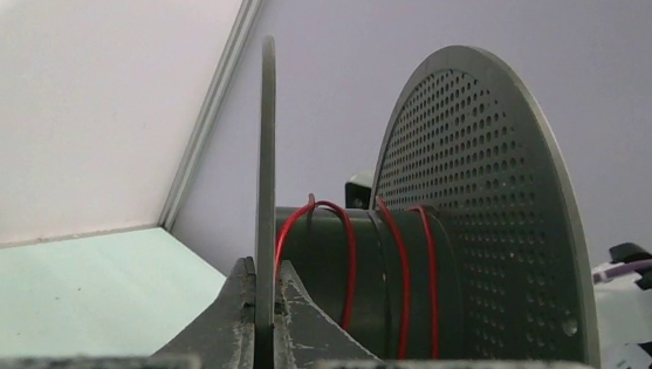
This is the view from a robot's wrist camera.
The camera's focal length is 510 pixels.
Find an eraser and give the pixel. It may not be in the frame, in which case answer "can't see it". can't see it
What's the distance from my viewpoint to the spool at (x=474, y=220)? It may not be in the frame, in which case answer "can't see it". The image puts the spool at (x=474, y=220) at a depth of 15.4 centimeters.
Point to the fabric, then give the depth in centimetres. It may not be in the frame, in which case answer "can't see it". can't see it
